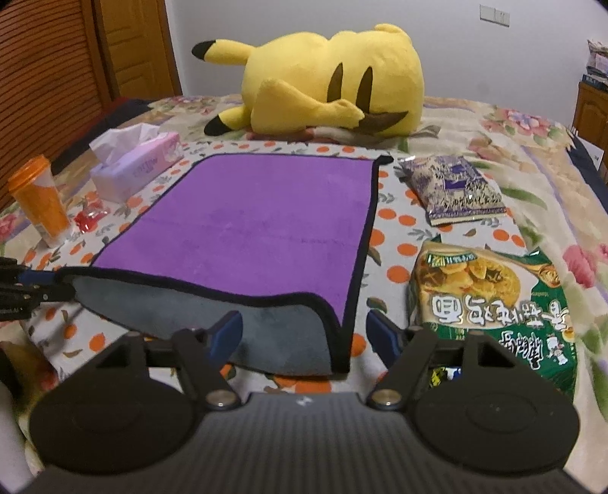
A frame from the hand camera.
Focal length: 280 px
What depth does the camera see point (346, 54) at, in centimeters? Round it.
43 cm, roughly.
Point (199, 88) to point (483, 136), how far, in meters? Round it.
About 1.81 m, straight-line.
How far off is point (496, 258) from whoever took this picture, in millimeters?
Roughly 188 mm from the viewpoint.
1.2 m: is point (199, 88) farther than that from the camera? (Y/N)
Y
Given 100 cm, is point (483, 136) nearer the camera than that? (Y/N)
Y
